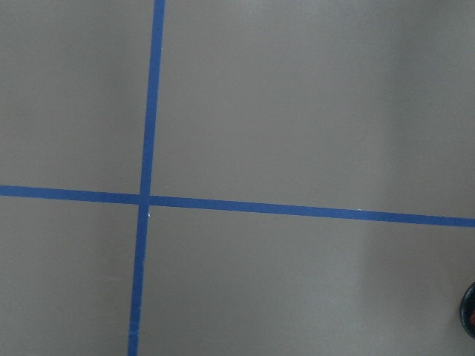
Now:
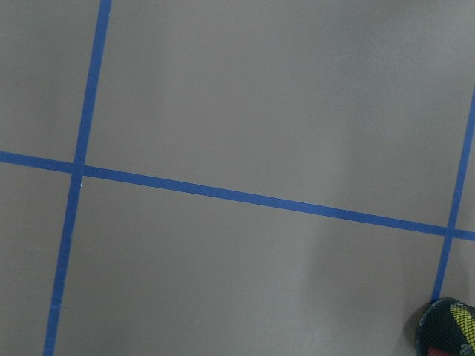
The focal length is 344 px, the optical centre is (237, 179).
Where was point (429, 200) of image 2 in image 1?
[469, 196]
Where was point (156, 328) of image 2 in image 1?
[229, 342]
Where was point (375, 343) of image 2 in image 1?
[430, 333]
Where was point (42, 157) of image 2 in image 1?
[110, 192]
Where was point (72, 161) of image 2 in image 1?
[138, 192]
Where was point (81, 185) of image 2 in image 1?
[148, 215]
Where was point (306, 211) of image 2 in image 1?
[358, 218]
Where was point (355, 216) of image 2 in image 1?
[403, 217]
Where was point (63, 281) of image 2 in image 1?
[139, 307]
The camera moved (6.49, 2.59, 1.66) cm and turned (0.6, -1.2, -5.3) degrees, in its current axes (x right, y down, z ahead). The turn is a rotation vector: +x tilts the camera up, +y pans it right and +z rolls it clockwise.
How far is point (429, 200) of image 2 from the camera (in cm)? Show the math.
Same point in image 1: (469, 196)
Lens distortion: small
Without the rotation = (469, 196) rotated by (-0.6, 1.2, 5.3) degrees = (477, 222)
Shift in x = 477 - 429 = 48 px
Pixels from centre = 477 - 237 = 240 px
Depth = (focal length * move right - pixels from centre * move ahead) / shift = (344 * 6.49 - 240 * 1.66) / 48 = (2232.56 - 398.4) / 48 = 1834.16 / 48 = 38.2 cm
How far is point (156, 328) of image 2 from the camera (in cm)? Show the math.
Same point in image 1: (229, 342)
Lens distortion: small
Without the rotation = (229, 342) rotated by (-0.6, 1.2, 5.3) degrees = (221, 345)
Shift in x = 221 - 156 = 65 px
Pixels from centre = 221 - 237 = -16 px
Depth = (focal length * move right - pixels from centre * move ahead) / shift = (344 * 6.49 - (-16) * 1.66) / 65 = (2232.56 - (-26.56)) / 65 = 2259.12 / 65 = 34.8 cm
